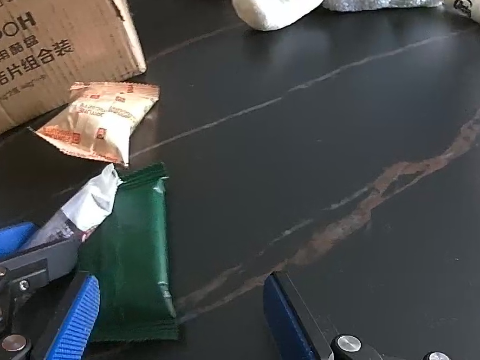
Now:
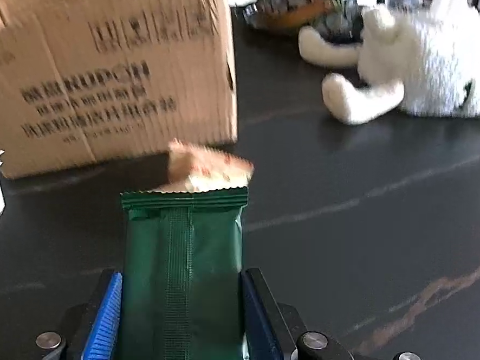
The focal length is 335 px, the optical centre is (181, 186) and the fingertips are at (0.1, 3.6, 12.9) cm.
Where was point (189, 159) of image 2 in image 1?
[83, 91]
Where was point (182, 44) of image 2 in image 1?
out of view
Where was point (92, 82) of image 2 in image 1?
out of view
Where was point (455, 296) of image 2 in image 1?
[423, 181]
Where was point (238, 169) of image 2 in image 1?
[141, 94]
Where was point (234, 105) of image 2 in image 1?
[131, 34]
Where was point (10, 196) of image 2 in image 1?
out of view
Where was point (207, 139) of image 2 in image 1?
[113, 74]
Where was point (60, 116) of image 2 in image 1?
out of view
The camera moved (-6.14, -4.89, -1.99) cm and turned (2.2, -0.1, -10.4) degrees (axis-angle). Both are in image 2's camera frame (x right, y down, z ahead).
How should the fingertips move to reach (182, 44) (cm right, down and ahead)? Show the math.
Same point in image 1: out of view, so can't triangulate
Depth by eye ≈ 21.7 cm
Right of the camera ≈ 0.1 cm
Down from the camera ≈ -9.9 cm
From the fingertips = (right, down, depth) − fingertips = (0.1, -9.9, 21.7) − (0.1, 3.6, 12.9) = (0.0, -13.5, 8.8) cm
Between the fingers? no
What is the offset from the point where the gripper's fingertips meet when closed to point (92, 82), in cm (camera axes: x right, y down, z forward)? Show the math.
Same point in image 1: out of view, so can't triangulate
Depth by eye ≈ 23.5 cm
Right of the camera ≈ -6.6 cm
Down from the camera ≈ -7.8 cm
From the fingertips = (right, down, depth) − fingertips = (-6.6, -7.8, 23.5) − (0.1, 3.6, 12.9) = (-6.7, -11.4, 10.6) cm
Between the fingers? no
